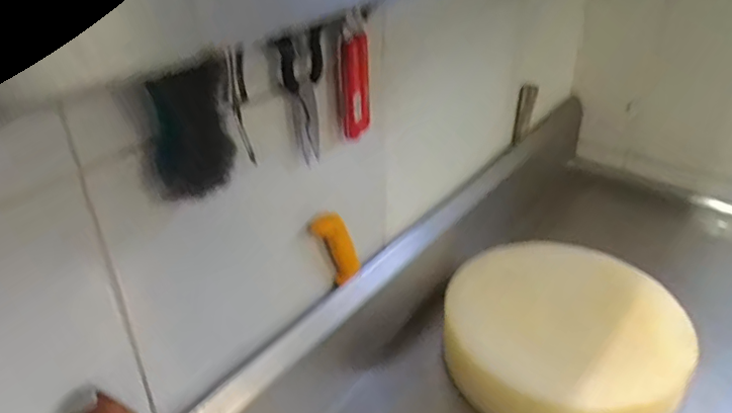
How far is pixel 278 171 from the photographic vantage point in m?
0.66

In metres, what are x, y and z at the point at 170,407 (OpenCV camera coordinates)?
(-0.213, 0.218, 0.640)

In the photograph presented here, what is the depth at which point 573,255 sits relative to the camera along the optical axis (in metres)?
0.95

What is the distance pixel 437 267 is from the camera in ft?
3.22

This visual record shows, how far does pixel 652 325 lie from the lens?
84.9 cm

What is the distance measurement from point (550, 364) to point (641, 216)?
67.8cm

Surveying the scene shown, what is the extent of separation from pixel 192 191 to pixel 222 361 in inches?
10.19

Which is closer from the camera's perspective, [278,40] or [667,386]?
[278,40]

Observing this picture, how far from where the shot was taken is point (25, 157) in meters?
0.57

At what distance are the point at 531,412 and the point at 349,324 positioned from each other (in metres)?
0.29

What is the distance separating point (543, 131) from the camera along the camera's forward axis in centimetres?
126.1

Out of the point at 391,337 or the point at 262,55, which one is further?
the point at 391,337

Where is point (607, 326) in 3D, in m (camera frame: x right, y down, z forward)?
(0.348, 0.173, 0.848)

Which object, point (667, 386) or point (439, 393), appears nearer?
point (667, 386)

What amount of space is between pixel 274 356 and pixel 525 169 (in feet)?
2.75

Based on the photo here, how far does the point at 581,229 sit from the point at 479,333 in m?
0.73

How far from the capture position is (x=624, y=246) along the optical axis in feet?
4.76

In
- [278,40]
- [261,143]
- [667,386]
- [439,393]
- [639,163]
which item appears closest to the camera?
[278,40]

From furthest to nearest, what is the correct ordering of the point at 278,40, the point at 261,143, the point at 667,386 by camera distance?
1. the point at 667,386
2. the point at 261,143
3. the point at 278,40

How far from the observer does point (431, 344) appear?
3.043 feet

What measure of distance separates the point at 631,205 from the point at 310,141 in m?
0.98

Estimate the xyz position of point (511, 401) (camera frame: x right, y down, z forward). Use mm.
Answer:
(204, 274, 827)

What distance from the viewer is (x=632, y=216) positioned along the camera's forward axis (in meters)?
1.38
